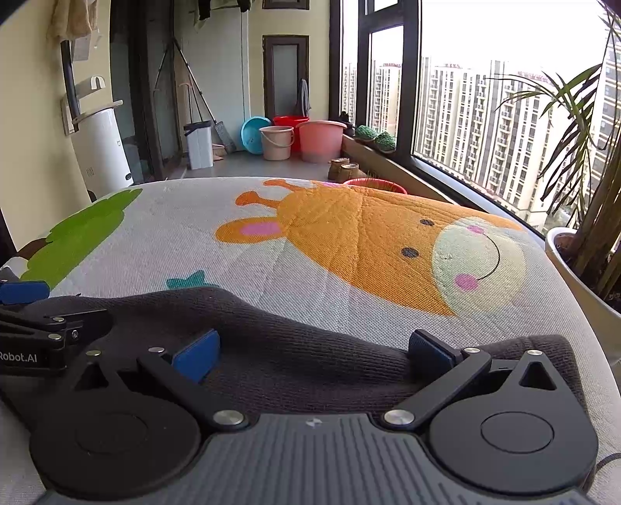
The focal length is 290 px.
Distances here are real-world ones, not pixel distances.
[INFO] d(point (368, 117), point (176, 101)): 1.74m
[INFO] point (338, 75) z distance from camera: 2.34m
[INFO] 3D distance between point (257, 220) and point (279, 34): 2.78m
